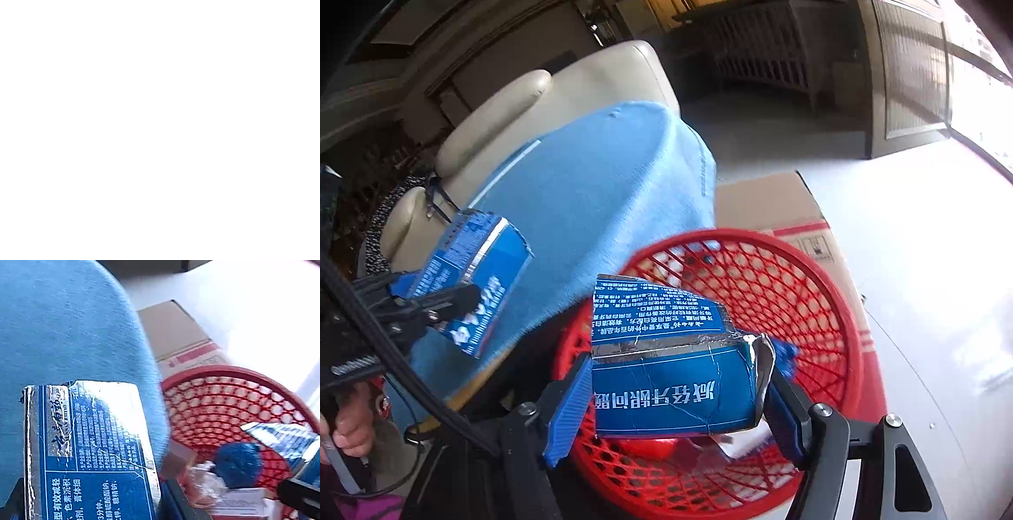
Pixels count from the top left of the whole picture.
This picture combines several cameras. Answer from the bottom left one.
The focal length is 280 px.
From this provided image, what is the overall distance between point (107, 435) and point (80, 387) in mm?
26

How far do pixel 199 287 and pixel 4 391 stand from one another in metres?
1.305

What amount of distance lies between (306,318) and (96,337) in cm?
144.6

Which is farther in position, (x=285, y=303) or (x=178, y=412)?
(x=285, y=303)

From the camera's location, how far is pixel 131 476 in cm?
10.6

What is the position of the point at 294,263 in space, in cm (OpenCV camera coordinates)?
(103.6, -92.4, 172.7)

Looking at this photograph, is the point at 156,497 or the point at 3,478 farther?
the point at 3,478

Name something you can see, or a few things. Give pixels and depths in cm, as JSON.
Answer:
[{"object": "basket", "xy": [213, 397], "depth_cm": 33.2}, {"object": "blue ball", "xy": [238, 465], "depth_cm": 31.8}]

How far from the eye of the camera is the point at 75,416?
110 millimetres

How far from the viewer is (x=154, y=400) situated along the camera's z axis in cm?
22.1

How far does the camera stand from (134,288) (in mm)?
1308

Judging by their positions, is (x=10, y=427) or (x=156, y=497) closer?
(x=156, y=497)

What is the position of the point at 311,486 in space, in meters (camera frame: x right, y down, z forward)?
(0.098, 0.056, 0.148)

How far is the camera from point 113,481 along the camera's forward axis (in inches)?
3.98

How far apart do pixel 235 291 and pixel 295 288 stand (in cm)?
47.6

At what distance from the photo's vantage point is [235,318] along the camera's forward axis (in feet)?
4.074

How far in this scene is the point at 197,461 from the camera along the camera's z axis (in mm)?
373

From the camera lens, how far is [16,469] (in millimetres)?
175
